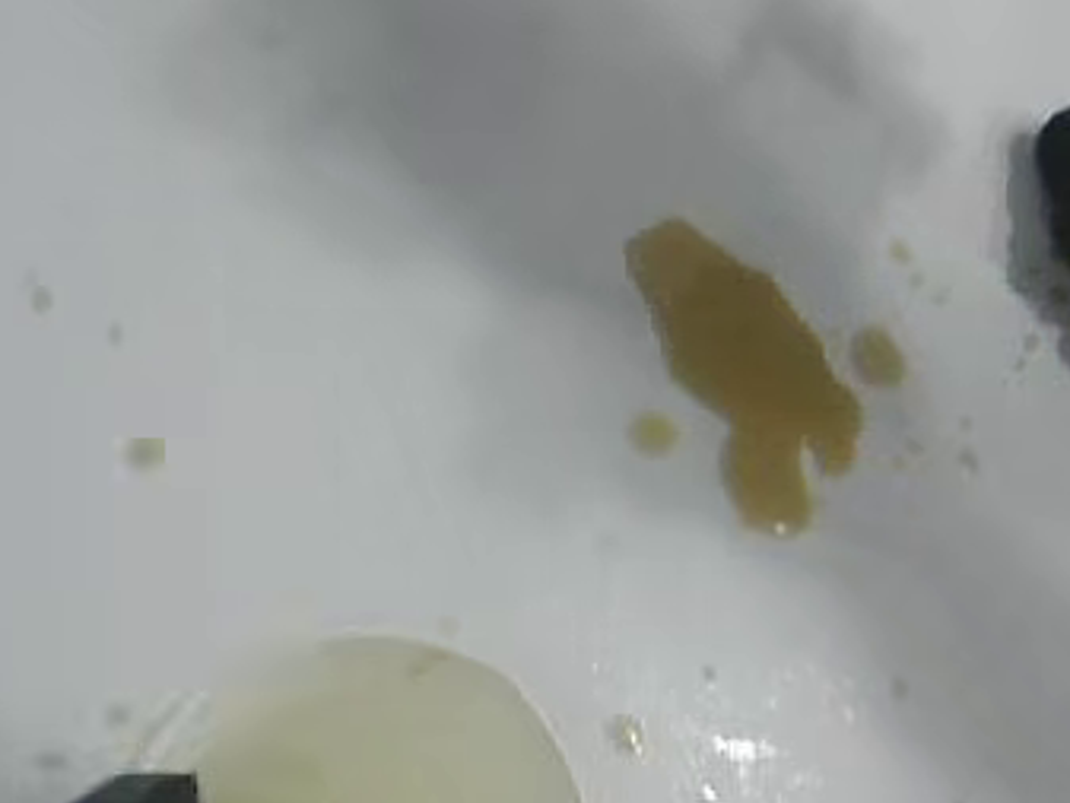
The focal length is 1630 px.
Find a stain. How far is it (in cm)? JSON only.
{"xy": [741, 350], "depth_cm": 39.9}
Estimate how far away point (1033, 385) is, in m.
0.441
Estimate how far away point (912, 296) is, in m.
0.433
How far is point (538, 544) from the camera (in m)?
0.352
